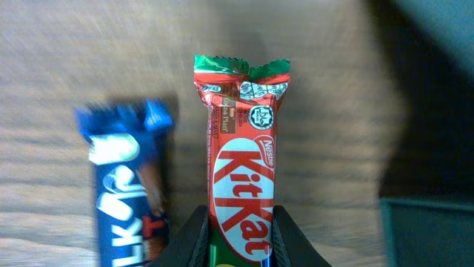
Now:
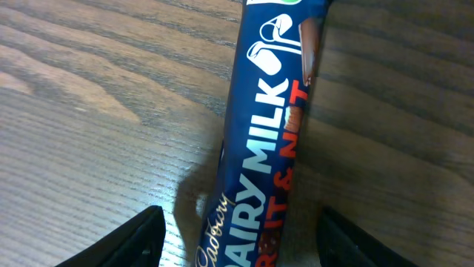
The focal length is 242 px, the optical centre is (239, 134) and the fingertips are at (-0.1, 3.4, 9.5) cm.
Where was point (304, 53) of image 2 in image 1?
[149, 192]
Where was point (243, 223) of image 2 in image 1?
out of view
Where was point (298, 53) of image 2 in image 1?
[144, 195]
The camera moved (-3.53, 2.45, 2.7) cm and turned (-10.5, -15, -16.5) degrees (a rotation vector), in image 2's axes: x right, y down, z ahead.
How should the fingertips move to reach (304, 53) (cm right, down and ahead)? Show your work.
In image 1: (149, 192)
Lens distortion: small
With the camera's turn undone = (149, 192) rotated by (10.5, 15, 16.5) degrees = (211, 128)
Parallax in x = 211 - 304 = -93 px
Pixels from centre = 211 - 239 = -28 px
Depth = (focal length × move right - pixels from centre × move ahead) / parallax = (242 × (-3.53) - (-28) × 2.7) / (-93) = (-854.26 - (-75.6)) / (-93) = -778.66 / (-93) = 8.4 cm
Right of the camera = (x - centre x) × depth / focal length = (304 - 239) × 8.4 / 242 = 2.3 cm
Down from the camera = (y - centre y) × depth / focal length = (53 - 134) × 8.4 / 242 = -2.8 cm
Offset = (right, down, depth) - fingertips = (2.3, -2.8, 8.4) - (-0.1, 3.4, 9.5) = (2.4, -6.2, -1.1) cm
Would the fingertips close on that exact spot? no
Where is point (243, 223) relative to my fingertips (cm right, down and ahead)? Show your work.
In image 1: out of view, so can't triangulate
Depth by eye ≈ 8.1 cm
Right of the camera = (x - centre x) × depth / focal length = (243 - 239) × 8.1 / 242 = 0.1 cm
Down from the camera = (y - centre y) × depth / focal length = (223 - 134) × 8.1 / 242 = 3.0 cm
Offset = (right, down, depth) - fingertips = (0.1, 3.0, 8.1) - (-0.1, 3.4, 9.5) = (0.2, -0.4, -1.4) cm
Would the fingertips close on that exact spot? yes
